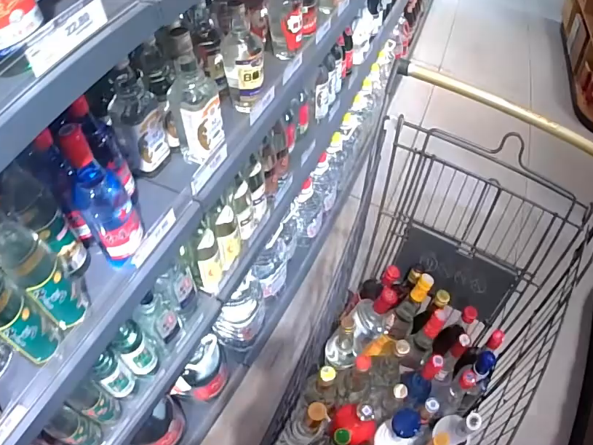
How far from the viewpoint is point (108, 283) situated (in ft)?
1.962

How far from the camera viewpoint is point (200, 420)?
1138 mm

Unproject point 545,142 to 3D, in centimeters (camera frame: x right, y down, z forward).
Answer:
(128.6, -39.4, 198.0)

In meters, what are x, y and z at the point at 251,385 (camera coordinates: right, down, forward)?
(-0.124, 0.505, 1.328)

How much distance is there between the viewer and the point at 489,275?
4.164 ft

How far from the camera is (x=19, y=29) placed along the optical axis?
1.051 feet

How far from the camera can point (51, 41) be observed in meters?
0.338

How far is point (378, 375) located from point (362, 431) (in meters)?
0.127

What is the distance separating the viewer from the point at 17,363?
0.522m

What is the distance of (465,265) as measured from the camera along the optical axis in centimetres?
89.5

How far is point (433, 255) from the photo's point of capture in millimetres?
907

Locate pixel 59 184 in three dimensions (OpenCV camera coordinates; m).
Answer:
(-0.314, -0.054, 0.539)

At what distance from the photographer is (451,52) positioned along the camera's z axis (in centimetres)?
233.3
